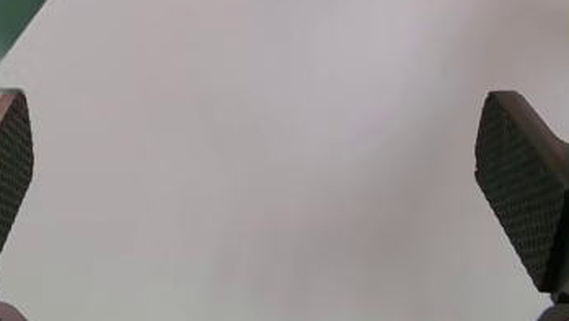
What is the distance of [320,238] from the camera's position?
0.601 metres

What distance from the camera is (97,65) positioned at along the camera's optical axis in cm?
62.7

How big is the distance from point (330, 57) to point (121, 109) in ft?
0.711

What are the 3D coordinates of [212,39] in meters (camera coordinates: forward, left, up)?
(0.676, 0.070, 0.117)

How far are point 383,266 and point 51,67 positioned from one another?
0.333m

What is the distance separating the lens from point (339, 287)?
58.4cm

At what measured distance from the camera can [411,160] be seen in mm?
665

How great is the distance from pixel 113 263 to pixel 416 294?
0.243 metres

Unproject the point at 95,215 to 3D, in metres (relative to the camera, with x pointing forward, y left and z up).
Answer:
(0.556, 0.150, -0.043)

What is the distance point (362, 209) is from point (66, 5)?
0.333 metres

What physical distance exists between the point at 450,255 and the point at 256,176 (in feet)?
0.576

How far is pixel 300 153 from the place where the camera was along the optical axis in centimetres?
63.8

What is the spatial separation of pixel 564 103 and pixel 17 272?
554 millimetres

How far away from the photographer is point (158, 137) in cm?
60.7

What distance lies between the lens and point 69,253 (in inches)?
21.12

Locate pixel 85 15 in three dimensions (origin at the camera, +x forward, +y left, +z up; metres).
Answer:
(0.651, 0.190, 0.138)

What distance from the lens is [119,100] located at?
61.5 cm

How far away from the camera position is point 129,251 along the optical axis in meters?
0.549
